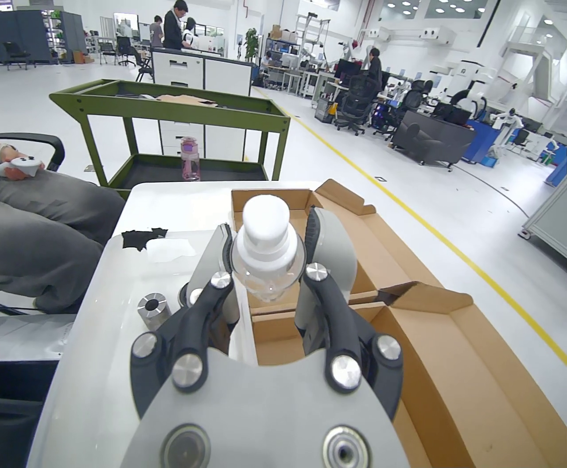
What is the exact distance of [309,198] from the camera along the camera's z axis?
58.9cm

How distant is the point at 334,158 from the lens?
2.791 meters

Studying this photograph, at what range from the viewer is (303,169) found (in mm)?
2335

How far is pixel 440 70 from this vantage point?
311.2 centimetres

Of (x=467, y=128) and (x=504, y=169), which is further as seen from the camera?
(x=504, y=169)

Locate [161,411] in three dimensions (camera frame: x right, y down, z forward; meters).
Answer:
(-0.029, 0.045, 0.049)

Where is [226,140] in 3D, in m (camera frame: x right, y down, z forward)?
(-0.502, -0.817, 2.010)

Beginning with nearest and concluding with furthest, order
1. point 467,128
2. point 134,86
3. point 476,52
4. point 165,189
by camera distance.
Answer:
1. point 165,189
2. point 134,86
3. point 467,128
4. point 476,52

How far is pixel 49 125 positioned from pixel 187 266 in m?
3.355

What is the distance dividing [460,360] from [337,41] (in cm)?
754.5

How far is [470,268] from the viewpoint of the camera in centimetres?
152.4

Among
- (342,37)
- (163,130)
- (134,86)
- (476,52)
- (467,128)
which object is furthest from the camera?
(342,37)

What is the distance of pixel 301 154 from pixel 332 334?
2803mm

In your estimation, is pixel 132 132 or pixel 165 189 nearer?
pixel 165 189

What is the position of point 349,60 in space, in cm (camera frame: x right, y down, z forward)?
(151.6, -356.1, 437.2)

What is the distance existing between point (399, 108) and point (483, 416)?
15.667ft

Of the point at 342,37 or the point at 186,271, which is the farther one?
the point at 342,37

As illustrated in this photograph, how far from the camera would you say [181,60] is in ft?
4.718

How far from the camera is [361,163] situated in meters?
2.840

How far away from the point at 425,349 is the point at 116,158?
2.551 metres

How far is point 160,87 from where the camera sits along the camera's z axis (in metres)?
0.852

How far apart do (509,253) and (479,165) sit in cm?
352.9

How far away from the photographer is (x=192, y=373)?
0.182 feet
